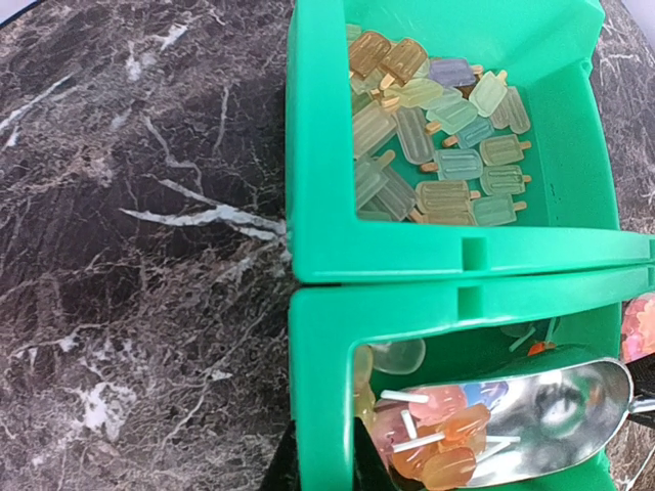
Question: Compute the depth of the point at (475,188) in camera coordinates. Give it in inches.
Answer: About 6.0 inches

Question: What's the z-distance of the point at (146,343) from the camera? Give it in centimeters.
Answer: About 13.8 centimeters

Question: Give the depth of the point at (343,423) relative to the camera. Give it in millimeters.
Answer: About 58 millimeters

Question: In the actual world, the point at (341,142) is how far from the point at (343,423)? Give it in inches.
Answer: About 2.0 inches

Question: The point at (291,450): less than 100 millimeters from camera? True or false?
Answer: True

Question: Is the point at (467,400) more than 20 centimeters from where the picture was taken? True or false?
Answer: False

